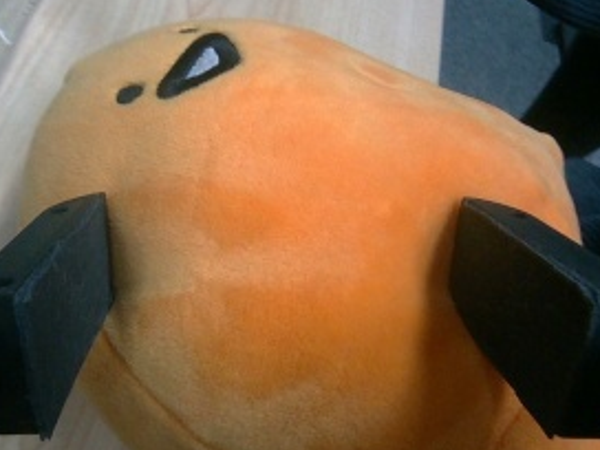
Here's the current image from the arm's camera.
the point at 501,157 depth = 11.1 centimeters.
closest between the point at 89,106 and the point at 303,395 = The point at 303,395.
depth reading for the plush at 298,168 = 9.6 centimeters.
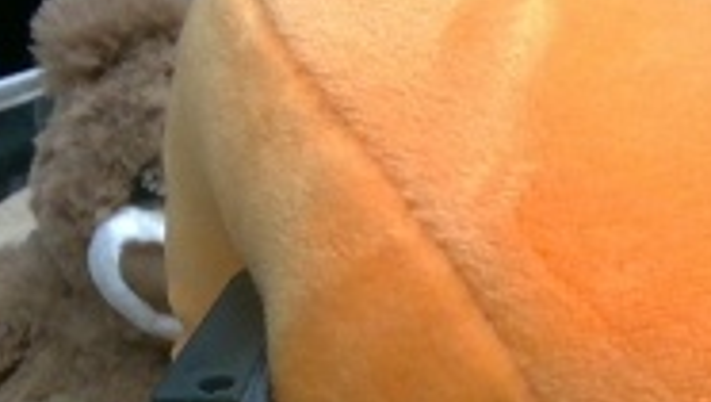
the brown teddy bear at 24,350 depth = 32.5 centimeters.
depth reading for the orange plush toy at 552,308 = 6.4 centimeters.
